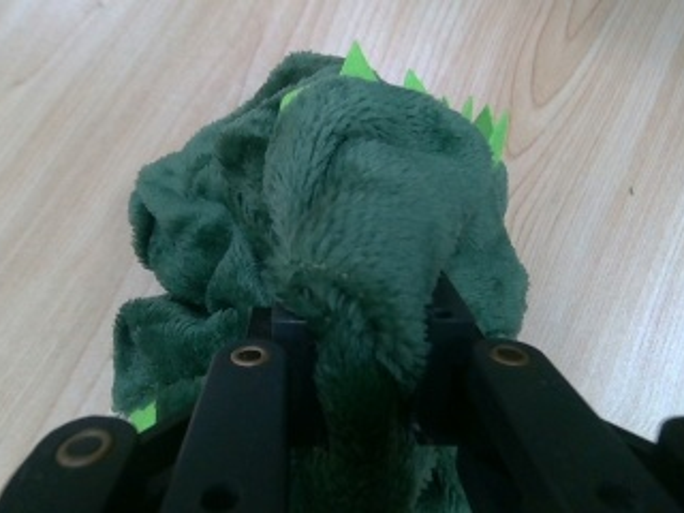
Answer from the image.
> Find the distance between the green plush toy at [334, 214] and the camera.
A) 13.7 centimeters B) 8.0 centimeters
B
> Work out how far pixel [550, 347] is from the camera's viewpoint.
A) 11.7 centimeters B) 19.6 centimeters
B
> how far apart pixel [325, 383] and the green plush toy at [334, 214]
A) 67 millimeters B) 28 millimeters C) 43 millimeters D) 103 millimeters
B
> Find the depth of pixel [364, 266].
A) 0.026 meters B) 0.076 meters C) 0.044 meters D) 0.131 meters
B
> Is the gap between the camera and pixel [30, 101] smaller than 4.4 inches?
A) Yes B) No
B
